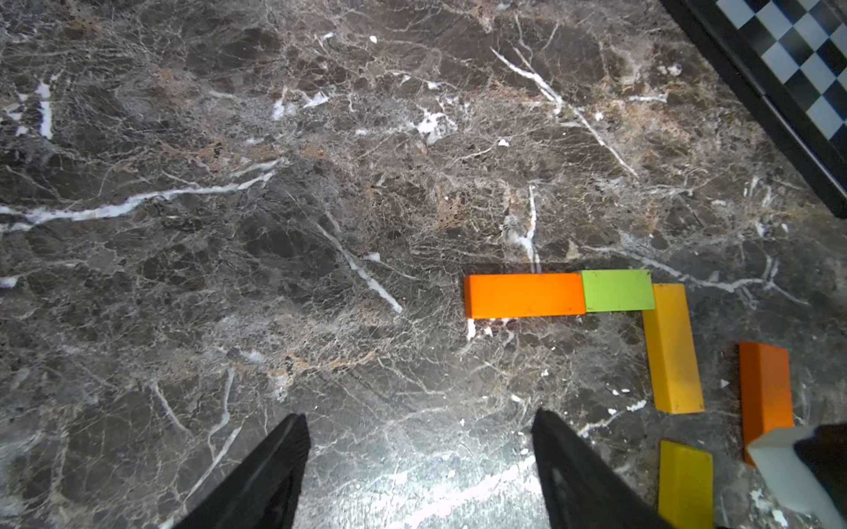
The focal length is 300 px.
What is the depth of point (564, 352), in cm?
22.7
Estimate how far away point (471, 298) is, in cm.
20.9
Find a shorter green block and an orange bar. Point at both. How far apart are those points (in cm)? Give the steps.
Shorter green block: pixel (616, 289), depth ≈ 22.7 cm
Orange bar: pixel (510, 294), depth ≈ 21.3 cm
Difference in the image plane ≈ 8.6 cm
Depth difference = 22.7 − 21.3 = 1.4 cm
Total distance = √(difference in the image plane² + depth difference²) = √(8.6² + 1.4²) = 8.7 cm
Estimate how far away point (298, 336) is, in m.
0.20
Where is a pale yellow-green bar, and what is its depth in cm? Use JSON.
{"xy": [686, 463], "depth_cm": 21.2}
